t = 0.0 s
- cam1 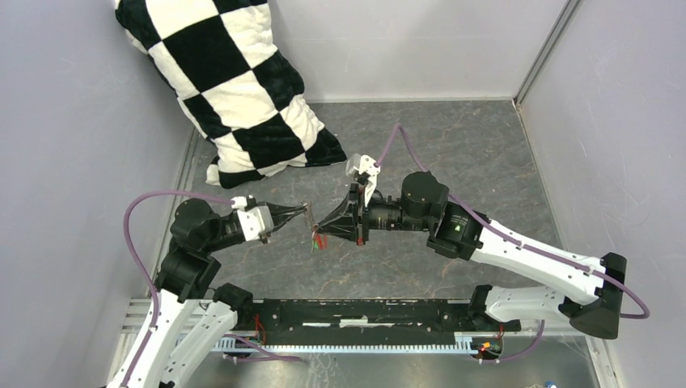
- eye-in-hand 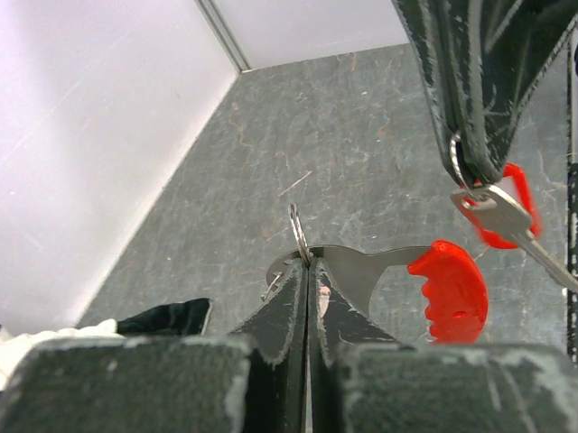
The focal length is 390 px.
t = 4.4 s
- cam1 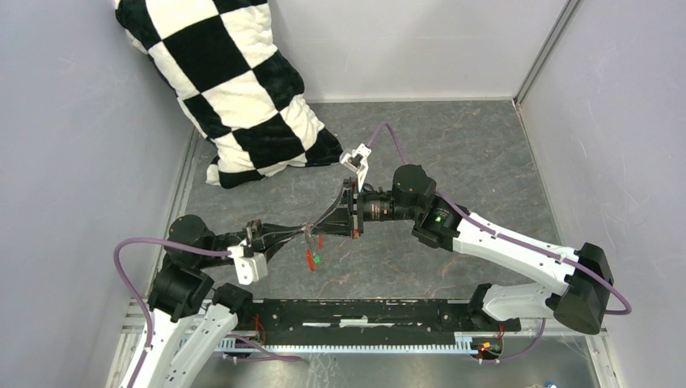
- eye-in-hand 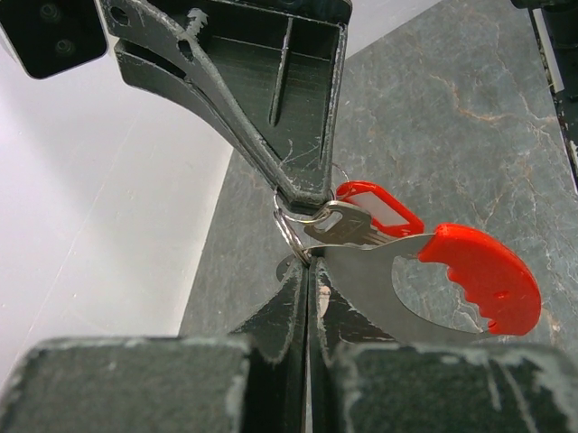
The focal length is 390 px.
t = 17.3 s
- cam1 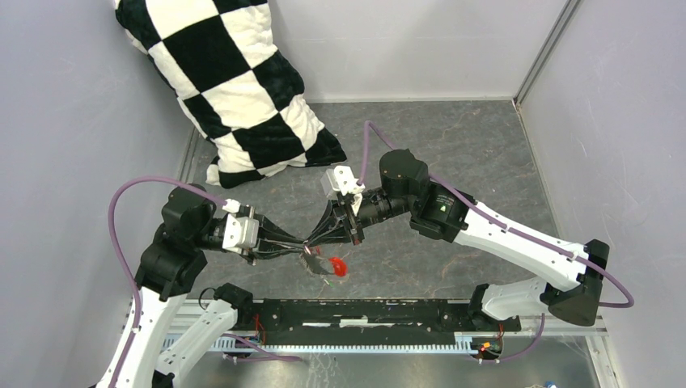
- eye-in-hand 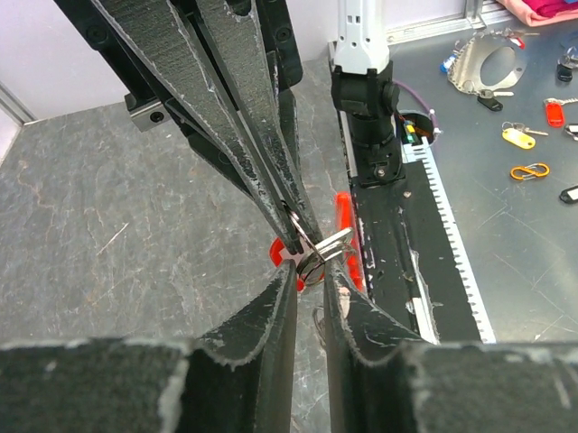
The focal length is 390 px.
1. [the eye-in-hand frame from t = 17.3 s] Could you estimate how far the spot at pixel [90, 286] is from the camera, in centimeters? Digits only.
60.0
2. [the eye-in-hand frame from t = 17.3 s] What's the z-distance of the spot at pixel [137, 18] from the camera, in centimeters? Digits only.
11.3
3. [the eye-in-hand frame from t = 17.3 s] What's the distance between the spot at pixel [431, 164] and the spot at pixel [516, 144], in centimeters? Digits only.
12.8
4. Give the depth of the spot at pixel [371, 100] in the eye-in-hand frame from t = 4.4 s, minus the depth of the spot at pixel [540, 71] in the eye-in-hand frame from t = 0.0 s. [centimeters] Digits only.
58.1
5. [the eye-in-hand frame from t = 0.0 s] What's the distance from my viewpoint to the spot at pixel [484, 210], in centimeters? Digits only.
11.8
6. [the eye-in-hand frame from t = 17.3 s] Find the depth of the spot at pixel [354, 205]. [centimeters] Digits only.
57.2
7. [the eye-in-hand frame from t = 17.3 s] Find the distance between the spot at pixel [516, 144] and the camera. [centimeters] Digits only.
55.9
